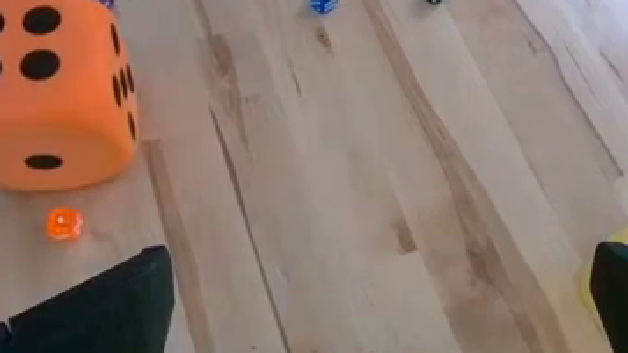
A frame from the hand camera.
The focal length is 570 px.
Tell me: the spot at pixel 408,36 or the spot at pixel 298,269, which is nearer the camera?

spot at pixel 298,269

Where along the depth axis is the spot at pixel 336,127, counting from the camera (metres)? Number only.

0.351

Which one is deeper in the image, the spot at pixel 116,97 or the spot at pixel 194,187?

spot at pixel 194,187

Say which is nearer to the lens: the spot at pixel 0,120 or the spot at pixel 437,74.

spot at pixel 0,120

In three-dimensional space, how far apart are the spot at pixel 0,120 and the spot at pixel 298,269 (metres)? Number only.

0.159

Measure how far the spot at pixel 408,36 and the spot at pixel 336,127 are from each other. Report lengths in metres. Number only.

0.087

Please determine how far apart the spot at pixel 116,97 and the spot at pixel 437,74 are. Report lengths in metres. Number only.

0.199

